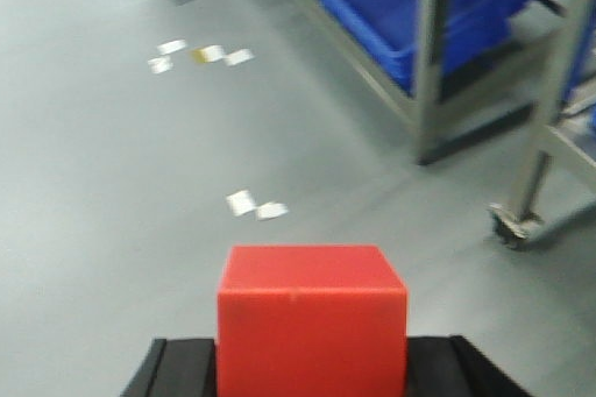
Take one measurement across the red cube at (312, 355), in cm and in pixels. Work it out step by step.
True span: about 3.5 cm
Endpoints: (217, 355), (405, 355)
Span in the image = 405 - 217 = 188 px
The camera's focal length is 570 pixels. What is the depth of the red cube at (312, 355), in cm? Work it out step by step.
Depth = focal length * true span / span in the image = 570 * 3.5 / 188 = 10.6 cm
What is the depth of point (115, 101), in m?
1.49
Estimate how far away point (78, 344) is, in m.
1.28
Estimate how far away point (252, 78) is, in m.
1.59
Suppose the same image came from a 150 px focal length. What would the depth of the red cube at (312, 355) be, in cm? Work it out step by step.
Depth = focal length * true span / span in the image = 150 * 3.5 / 188 = 2.8 cm
